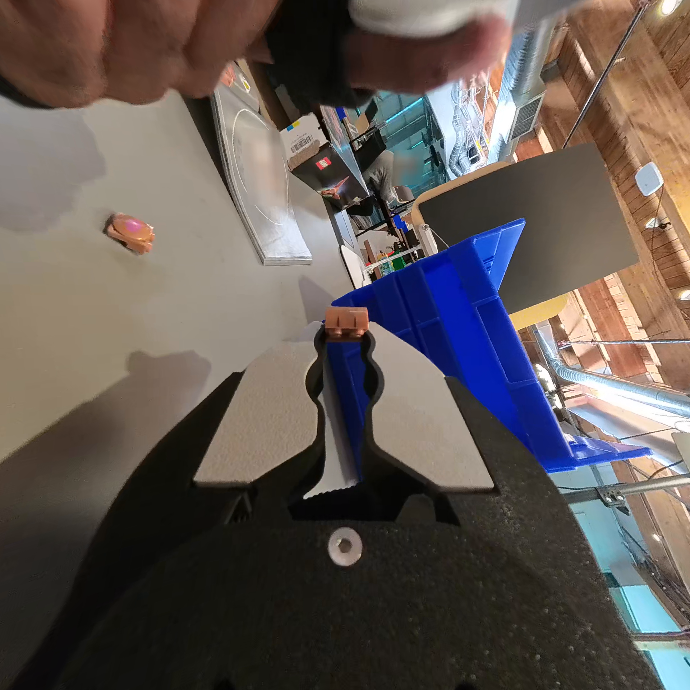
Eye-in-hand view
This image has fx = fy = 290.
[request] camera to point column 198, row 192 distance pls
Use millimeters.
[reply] 219 mm
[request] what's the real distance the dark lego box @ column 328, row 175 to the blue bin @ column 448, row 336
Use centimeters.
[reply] 38.7 cm
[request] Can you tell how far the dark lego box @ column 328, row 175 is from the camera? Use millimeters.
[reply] 495 mm
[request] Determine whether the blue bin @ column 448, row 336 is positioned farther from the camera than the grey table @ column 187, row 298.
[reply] yes
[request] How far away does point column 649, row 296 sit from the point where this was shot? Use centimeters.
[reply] 355.7 cm
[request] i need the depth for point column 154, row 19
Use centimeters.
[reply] 6.2 cm
